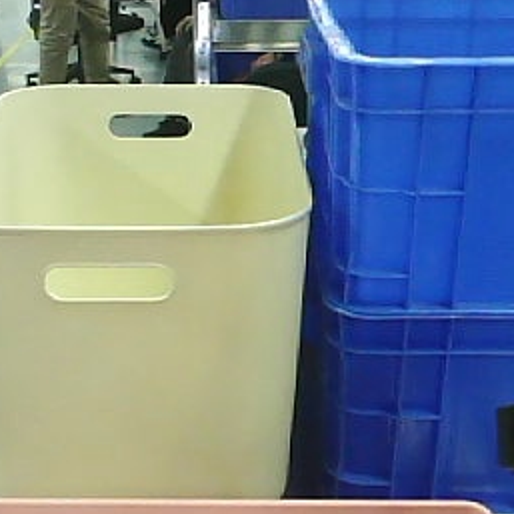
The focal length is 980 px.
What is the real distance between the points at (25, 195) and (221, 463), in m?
0.375
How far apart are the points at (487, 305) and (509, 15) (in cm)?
34.6
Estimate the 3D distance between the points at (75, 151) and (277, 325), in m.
0.383
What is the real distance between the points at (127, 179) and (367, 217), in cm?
37.6
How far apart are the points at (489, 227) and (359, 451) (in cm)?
18.1
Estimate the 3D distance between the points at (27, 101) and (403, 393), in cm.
45.1
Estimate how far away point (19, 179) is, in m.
0.890
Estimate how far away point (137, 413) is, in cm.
63.9
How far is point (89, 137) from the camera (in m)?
0.907
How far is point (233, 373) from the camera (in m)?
0.626
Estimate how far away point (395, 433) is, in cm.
67.3
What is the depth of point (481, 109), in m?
0.572
